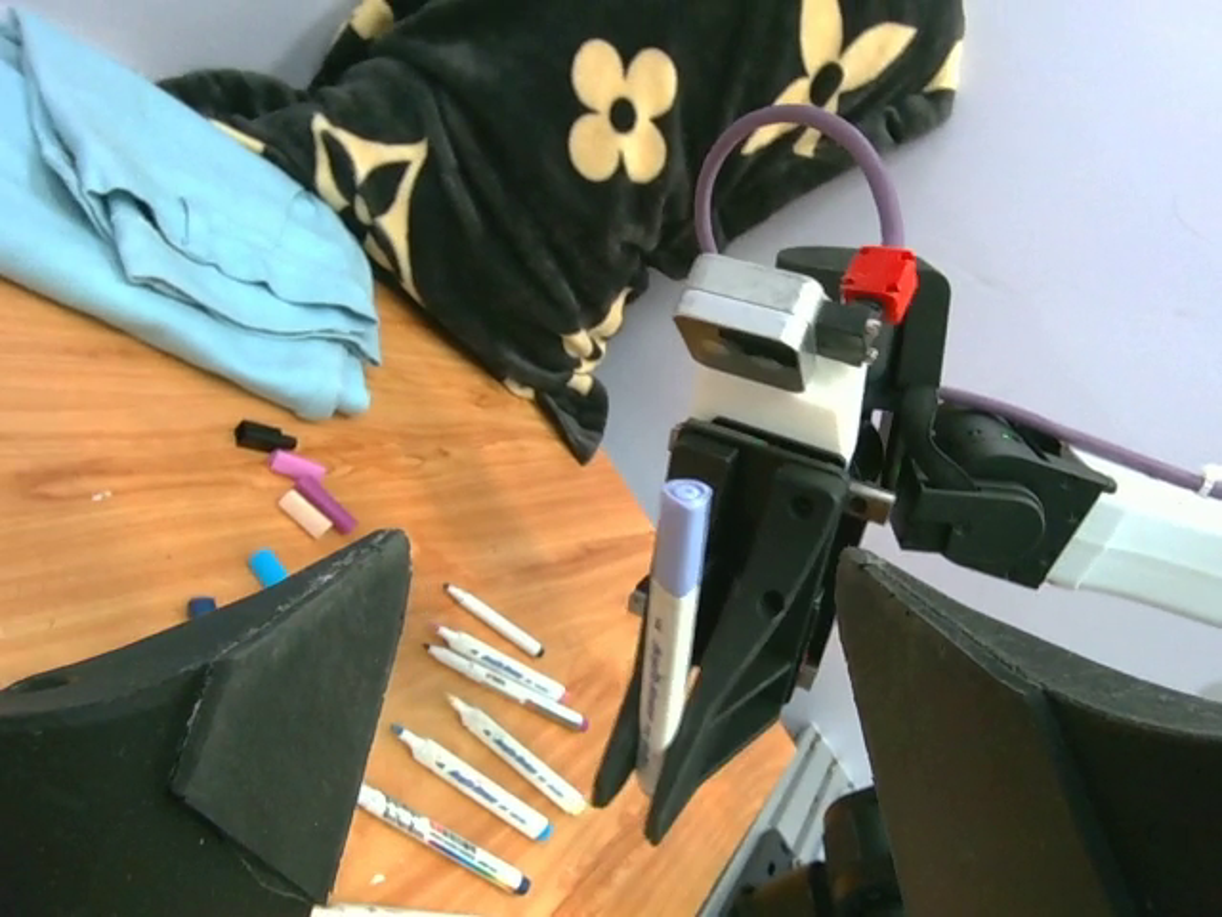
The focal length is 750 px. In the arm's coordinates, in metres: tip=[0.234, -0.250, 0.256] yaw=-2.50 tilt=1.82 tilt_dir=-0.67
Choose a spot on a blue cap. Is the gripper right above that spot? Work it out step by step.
Blue cap: pixel (680, 535)
Spot straight below the gripper: below the image
Gap right in the image ≈ 0.025 m
Gap up in the image ≈ 0.036 m
Image right, in the arm's axes = (cos(yaw), sin(yaw)) = (cos(-2.50), sin(-2.50)) = (-0.801, -0.598)
Image up, in the arm's axes = (-sin(yaw), cos(yaw)) = (0.598, -0.801)
Move = gap right * image right + gap up * image up = 0.025 * (-0.801, -0.598) + 0.036 * (0.598, -0.801) = (0.002, -0.044) m
Goal = tip + move = (0.234, -0.250) + (0.002, -0.044) = (0.236, -0.294) m
Length of the move = sqrt(0.002^2 + (-0.044)^2) = 0.044 m
Lined up (within 0.02 m)? 0.044 >= 0.02, so no
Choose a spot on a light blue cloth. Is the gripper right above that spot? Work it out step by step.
Light blue cloth: pixel (142, 218)
Spot straight below the gripper: below the image
Gap right in the image ≈ -0.196 m
Gap up in the image ≈ 0.300 m
Image right, in the arm's axes = (cos(yaw), sin(yaw)) = (cos(-2.50), sin(-2.50)) = (-0.801, -0.598)
Image up, in the arm's axes = (-sin(yaw), cos(yaw)) = (0.598, -0.801)
Move = gap right * image right + gap up * image up = -0.196 * (-0.801, -0.598) + 0.300 * (0.598, -0.801) = (0.336, -0.123) m
Goal = tip + move = (0.234, -0.250) + (0.336, -0.123) = (0.570, -0.373) m
Length of the move = sqrt(0.336^2 + (-0.123)^2) = 0.358 m
Lined up (within 0.02 m)? 0.358 >= 0.02, so no
